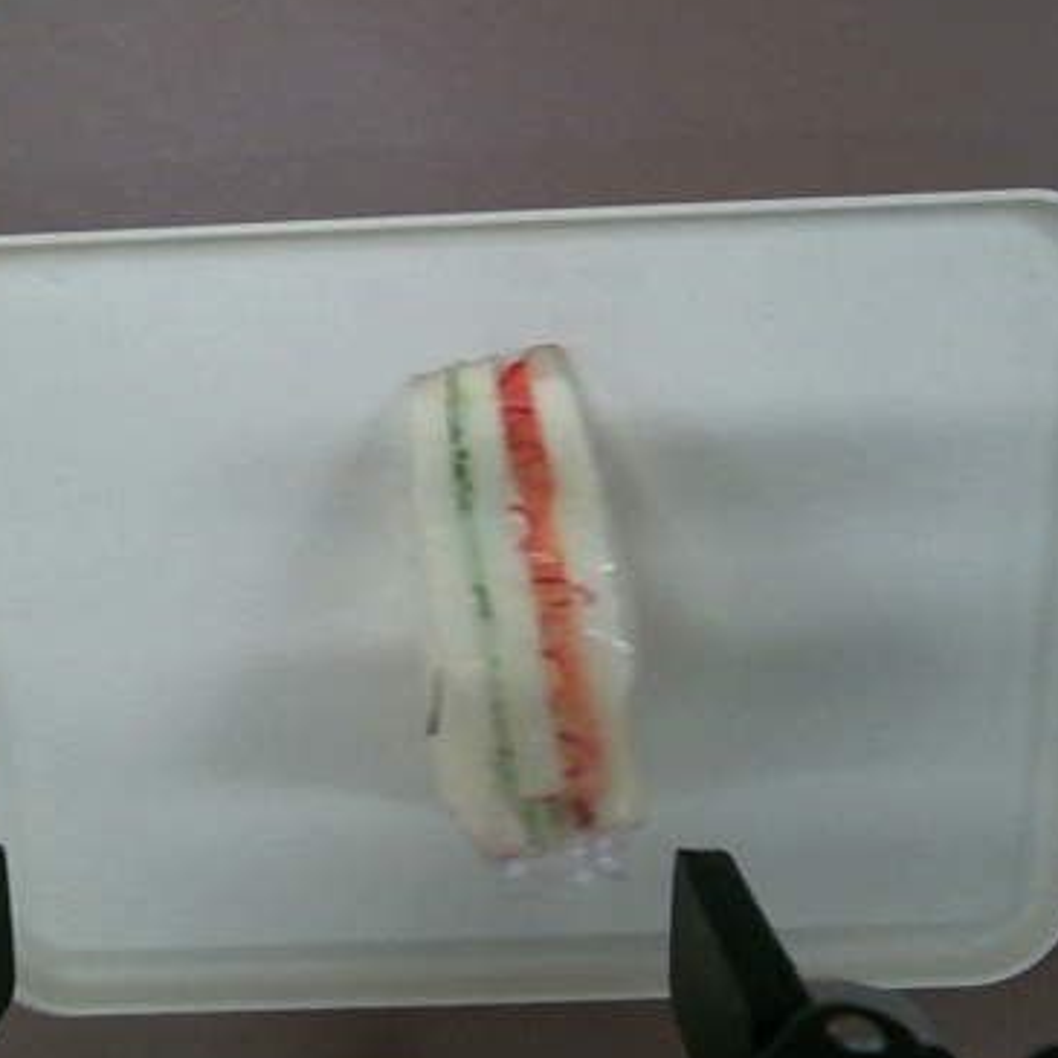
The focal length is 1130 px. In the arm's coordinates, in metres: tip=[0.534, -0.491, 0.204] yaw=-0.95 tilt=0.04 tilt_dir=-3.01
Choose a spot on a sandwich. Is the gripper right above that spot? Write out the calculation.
Sandwich: pixel (523, 642)
Where the gripper would land: (402, 543)
Offset right in the picture ≈ 0.034 m
Offset up in the picture ≈ -0.012 m
Picture right, in the arm's axes = (cos(yaw), sin(yaw)) = (cos(-0.95), sin(-0.95)) = (0.582, -0.813)
Picture up, in the arm's axes = (-sin(yaw), cos(yaw)) = (0.813, 0.582)
Move = offset right * picture right + offset up * picture up = 0.034 * (0.582, -0.813) + (-0.012) * (0.813, 0.582) = (0.010, -0.035) m
New position = tip + move = (0.534, -0.491) + (0.010, -0.035) = (0.544, -0.526) m
Length of the move = sqrt(0.010^2 + (-0.035)^2) = 0.036 m
Lined up (within 0.02 m)? 0.036 >= 0.02, so no
